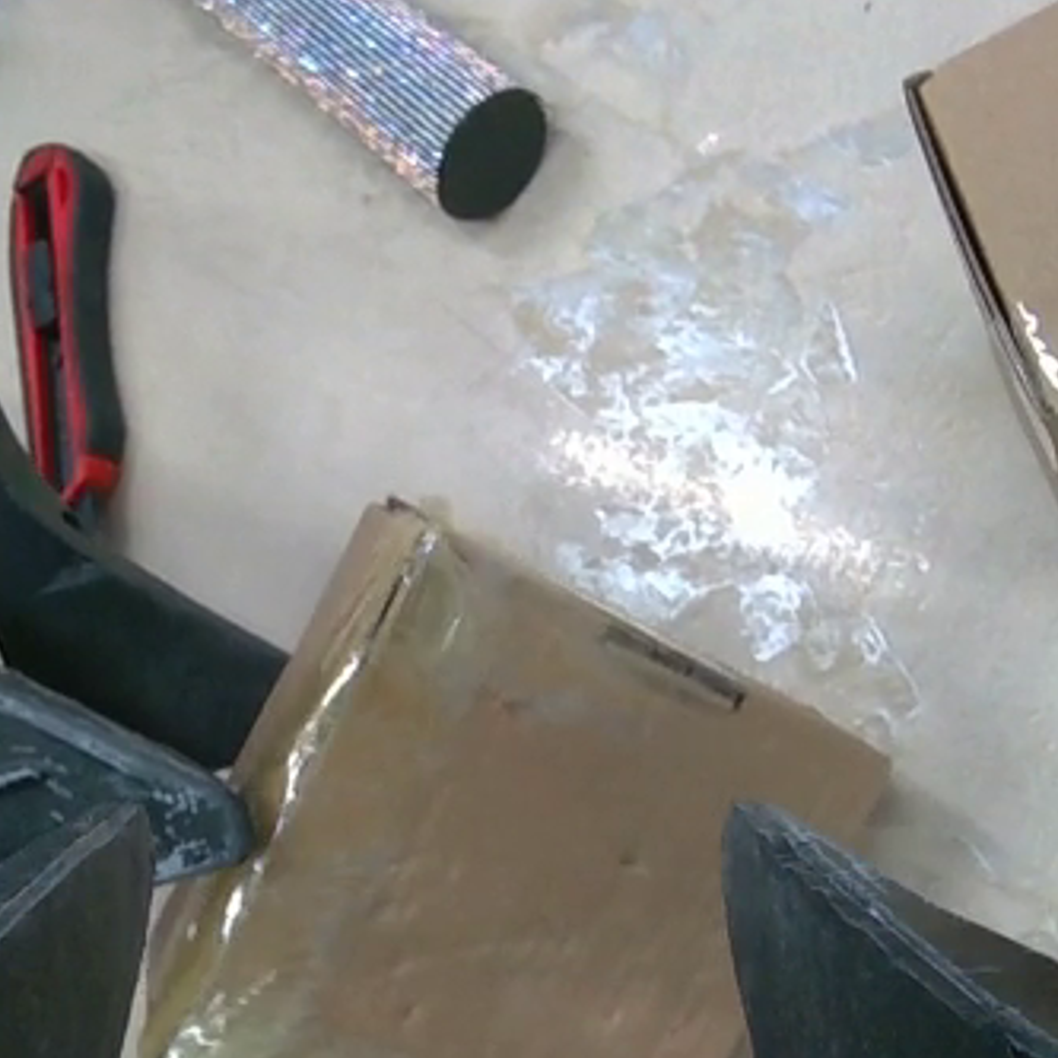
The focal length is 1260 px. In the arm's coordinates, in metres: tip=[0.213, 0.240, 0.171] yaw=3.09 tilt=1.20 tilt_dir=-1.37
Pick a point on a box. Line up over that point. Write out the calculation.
Box: at (462, 973)
Where the gripper would land: (817, 910)
Error right in the image: about -0.039 m
Error up in the image: about -0.015 m
Image right, in the arm's axes = (cos(yaw), sin(yaw)) = (cos(3.09), sin(3.09)) = (-0.999, 0.052)
Image up, in the arm's axes = (-sin(yaw), cos(yaw)) = (-0.052, -0.999)
Move = error right * image right + error up * image up = -0.039 * (-0.999, 0.052) + (-0.015) * (-0.052, -0.999) = (0.040, 0.013) m
Target = tip + move = (0.213, 0.240) + (0.040, 0.013) = (0.253, 0.253) m
Length of the move = sqrt(0.040^2 + 0.013^2) = 0.042 m
Lined up before the move (within 0.02 m)? 0.042 >= 0.02, so no
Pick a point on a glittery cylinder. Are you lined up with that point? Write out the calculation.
Glittery cylinder: at (420, 93)
Where the gripper would land: (817, 910)
Error right in the image: about -0.074 m
Error up in the image: about 0.210 m
Image right, in the arm's axes = (cos(yaw), sin(yaw)) = (cos(3.09), sin(3.09)) = (-0.999, 0.052)
Image up, in the arm's axes = (-sin(yaw), cos(yaw)) = (-0.052, -0.999)
Move = error right * image right + error up * image up = -0.074 * (-0.999, 0.052) + 0.210 * (-0.052, -0.999) = (0.063, -0.214) m
Target = tip + move = (0.213, 0.240) + (0.063, -0.214) = (0.276, 0.026) m
Length of the move = sqrt(0.063^2 + (-0.214)^2) = 0.223 m
Lined up (within 0.02 m)? 0.223 >= 0.02, so no
